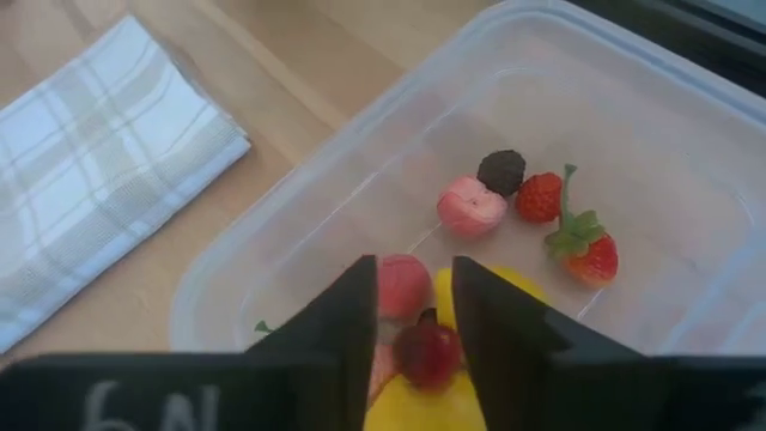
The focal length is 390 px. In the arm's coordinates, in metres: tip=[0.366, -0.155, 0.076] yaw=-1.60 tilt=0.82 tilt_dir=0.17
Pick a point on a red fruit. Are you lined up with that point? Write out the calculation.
Red fruit: pixel (426, 345)
Going straight down, the gripper lands at: (434, 313)
Error right in the image: about -0.003 m
Error up in the image: about -0.012 m
Image right, in the arm's axes = (cos(yaw), sin(yaw)) = (cos(-1.60), sin(-1.60)) = (-0.029, -1.000)
Image up, in the arm's axes = (-sin(yaw), cos(yaw)) = (1.000, -0.029)
Move = error right * image right + error up * image up = -0.003 * (-0.029, -1.000) + (-0.012) * (1.000, -0.029) = (-0.012, 0.003) m
New position = tip + move = (0.366, -0.155) + (-0.012, 0.003) = (0.354, -0.152) m
Distance to move = sqrt((-0.012)^2 + 0.003^2) = 0.012 m
Lined up (within 0.02 m)? 0.012 < 0.02, so yes
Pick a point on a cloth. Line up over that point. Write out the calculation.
Cloth: pixel (117, 143)
Going straight down, the gripper lands at: (434, 313)
Error right in the image: about -0.190 m
Error up in the image: about 0.111 m
Image right, in the arm's axes = (cos(yaw), sin(yaw)) = (cos(-1.60), sin(-1.60)) = (-0.029, -1.000)
Image up, in the arm's axes = (-sin(yaw), cos(yaw)) = (1.000, -0.029)
Move = error right * image right + error up * image up = -0.190 * (-0.029, -1.000) + 0.111 * (1.000, -0.029) = (0.117, 0.187) m
New position = tip + move = (0.366, -0.155) + (0.117, 0.187) = (0.483, 0.032) m
Distance to move = sqrt(0.117^2 + 0.187^2) = 0.221 m
Lined up to begin with (within 0.02 m)? 0.221 >= 0.02, so no
